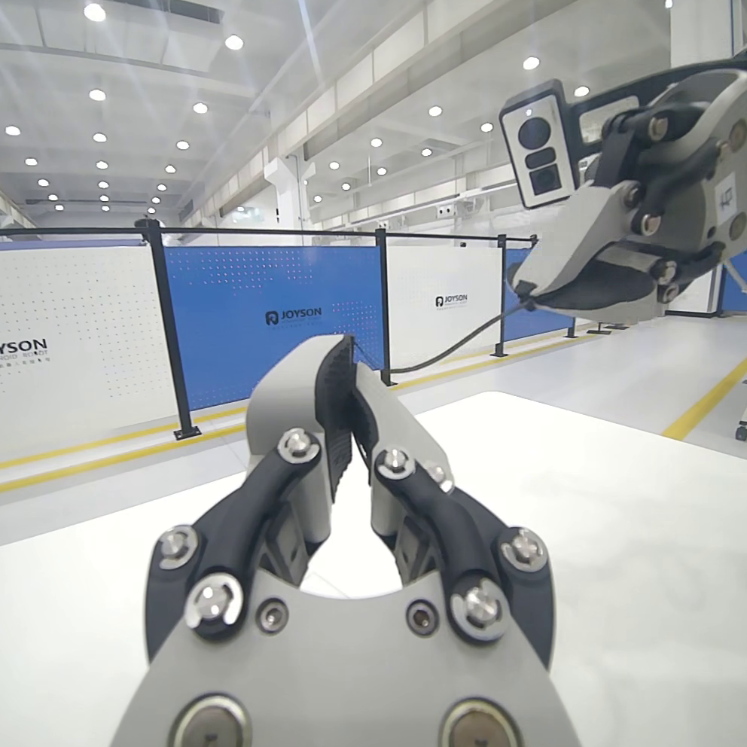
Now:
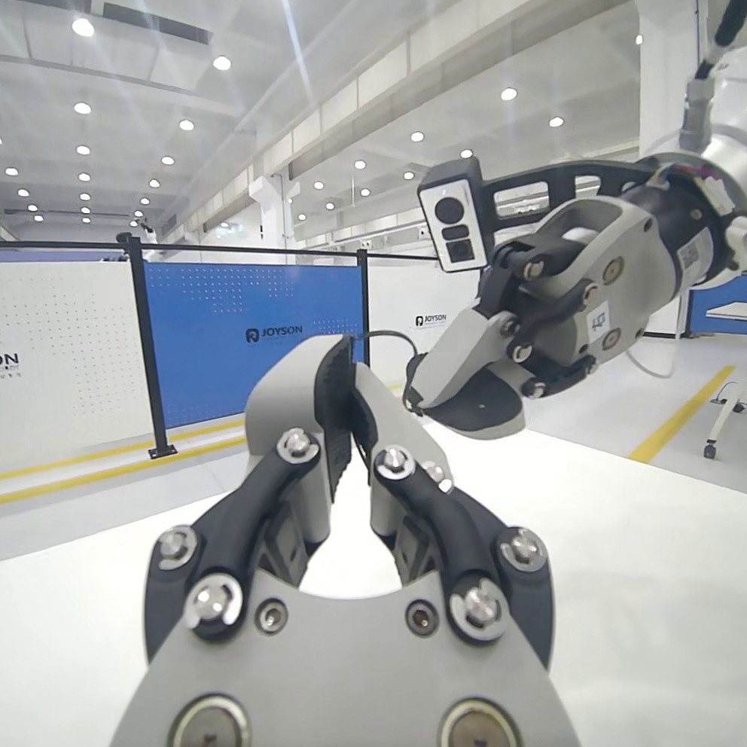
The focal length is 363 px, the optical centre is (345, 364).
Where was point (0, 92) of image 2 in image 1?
[15, 83]
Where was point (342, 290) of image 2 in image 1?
[360, 271]
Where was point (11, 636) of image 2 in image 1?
[45, 602]
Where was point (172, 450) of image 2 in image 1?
[196, 431]
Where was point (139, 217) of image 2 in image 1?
[156, 203]
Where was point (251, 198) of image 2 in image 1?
[266, 180]
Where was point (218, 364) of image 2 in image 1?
[238, 347]
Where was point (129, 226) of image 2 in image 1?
[147, 212]
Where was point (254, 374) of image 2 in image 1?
[271, 360]
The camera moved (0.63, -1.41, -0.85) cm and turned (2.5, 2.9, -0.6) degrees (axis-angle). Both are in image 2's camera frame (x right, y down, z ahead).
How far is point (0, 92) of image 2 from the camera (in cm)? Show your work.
Match in image 1: (15, 83)
Lens distortion: too large to triangulate
Depth by eye ≈ 392.2 cm
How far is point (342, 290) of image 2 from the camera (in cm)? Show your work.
Match in image 1: (360, 271)
Lens distortion: small
Without the rotation = (360, 271) rotated by (-2.5, -2.9, 0.6) degrees = (342, 288)
Shift in y = 288 - 290 = -2 px, too small to triangulate
Depth by eye ≈ 250.4 cm
